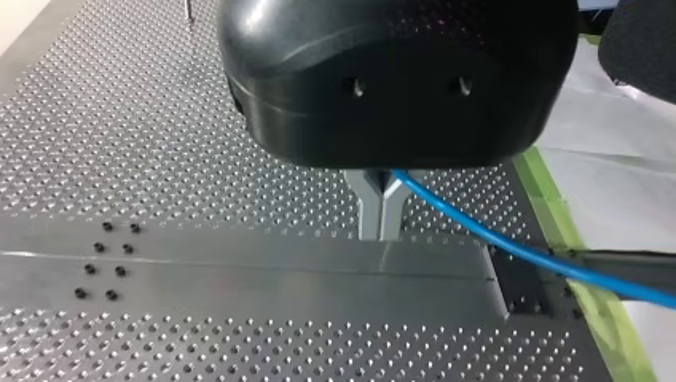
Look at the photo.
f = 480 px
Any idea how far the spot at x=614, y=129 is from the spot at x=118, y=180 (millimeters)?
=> 797mm.
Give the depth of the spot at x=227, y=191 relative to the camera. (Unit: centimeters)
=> 61.0cm.
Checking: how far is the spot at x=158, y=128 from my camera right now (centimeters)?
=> 67.9cm.
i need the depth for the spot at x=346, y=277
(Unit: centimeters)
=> 54.3cm.
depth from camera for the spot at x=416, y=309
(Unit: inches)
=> 20.7in.
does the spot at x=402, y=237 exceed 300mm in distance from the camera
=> Yes.
